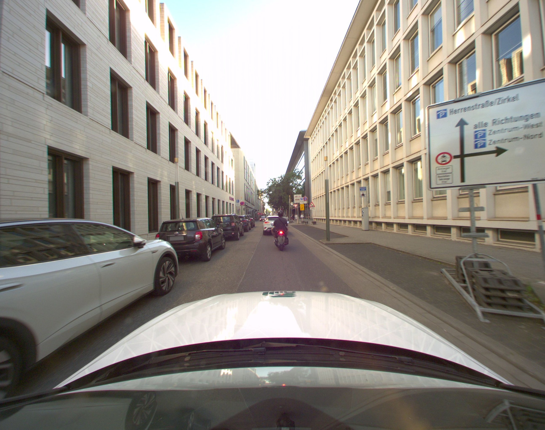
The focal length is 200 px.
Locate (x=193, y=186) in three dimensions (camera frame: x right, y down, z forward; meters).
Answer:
(-7.07, -2.35, 17.46)

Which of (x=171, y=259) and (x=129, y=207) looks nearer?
(x=171, y=259)

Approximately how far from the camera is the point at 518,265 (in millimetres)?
4737

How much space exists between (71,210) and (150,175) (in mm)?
4353

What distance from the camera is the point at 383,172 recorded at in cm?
1335

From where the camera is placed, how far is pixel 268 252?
8.39 meters

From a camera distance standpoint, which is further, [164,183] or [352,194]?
[352,194]

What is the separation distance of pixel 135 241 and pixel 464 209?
417 inches

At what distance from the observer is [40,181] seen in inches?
229

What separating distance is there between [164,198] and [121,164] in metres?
3.76

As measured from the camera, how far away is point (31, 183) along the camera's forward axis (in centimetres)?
557

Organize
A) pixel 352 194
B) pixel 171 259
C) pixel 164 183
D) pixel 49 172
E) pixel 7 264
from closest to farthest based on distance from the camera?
pixel 7 264, pixel 171 259, pixel 49 172, pixel 164 183, pixel 352 194

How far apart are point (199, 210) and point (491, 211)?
19119 mm

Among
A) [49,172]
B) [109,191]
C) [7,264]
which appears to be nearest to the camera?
[7,264]

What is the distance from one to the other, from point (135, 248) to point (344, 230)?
14.8 meters

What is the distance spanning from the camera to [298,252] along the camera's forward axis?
26.9 feet

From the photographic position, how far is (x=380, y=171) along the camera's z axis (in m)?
13.3

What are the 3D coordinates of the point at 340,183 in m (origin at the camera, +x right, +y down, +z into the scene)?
(6.69, -3.11, 21.16)

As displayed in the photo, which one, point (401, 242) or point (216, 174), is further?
point (216, 174)

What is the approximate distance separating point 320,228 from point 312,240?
24.9 ft

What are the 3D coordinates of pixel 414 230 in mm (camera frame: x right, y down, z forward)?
(7291, 883, 10728)

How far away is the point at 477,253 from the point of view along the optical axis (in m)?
6.04

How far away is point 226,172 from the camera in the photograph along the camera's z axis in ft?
99.4
